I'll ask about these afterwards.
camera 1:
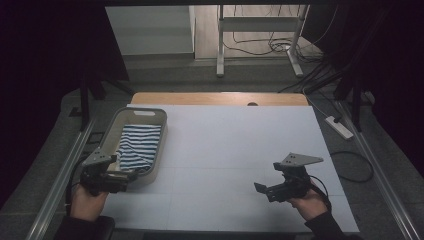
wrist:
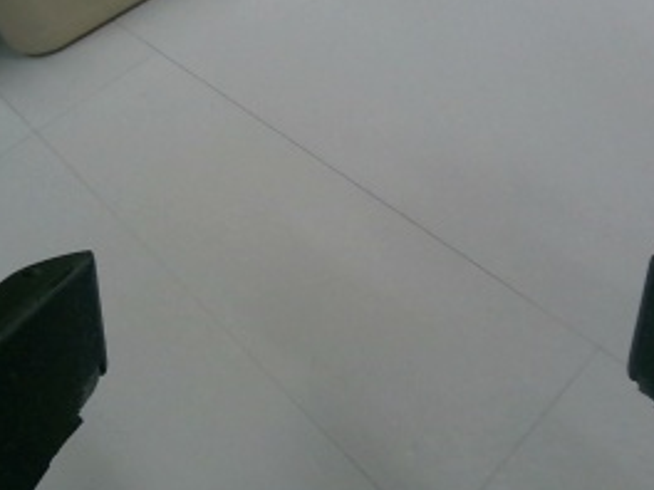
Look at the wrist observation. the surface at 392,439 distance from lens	0.194 m
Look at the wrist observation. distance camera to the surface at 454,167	0.259 m
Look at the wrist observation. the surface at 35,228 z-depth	0.274 m
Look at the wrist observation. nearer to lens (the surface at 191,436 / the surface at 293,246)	The surface at 191,436
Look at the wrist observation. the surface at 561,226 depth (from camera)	0.233 m
